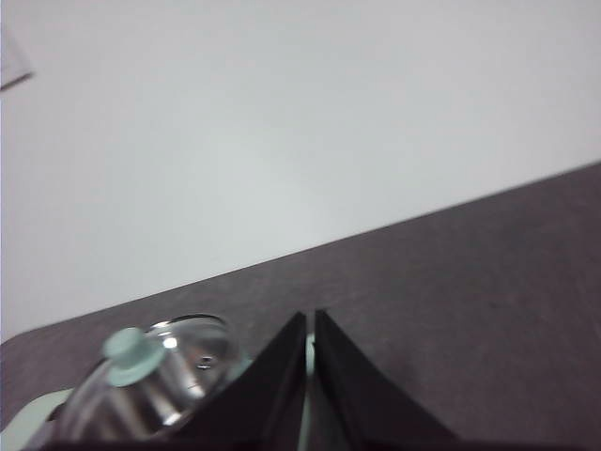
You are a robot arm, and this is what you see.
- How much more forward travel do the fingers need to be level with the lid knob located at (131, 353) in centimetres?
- approximately 16.9 cm
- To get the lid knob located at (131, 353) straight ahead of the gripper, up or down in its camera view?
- down
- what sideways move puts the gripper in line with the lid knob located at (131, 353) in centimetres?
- 13.8 cm to the left
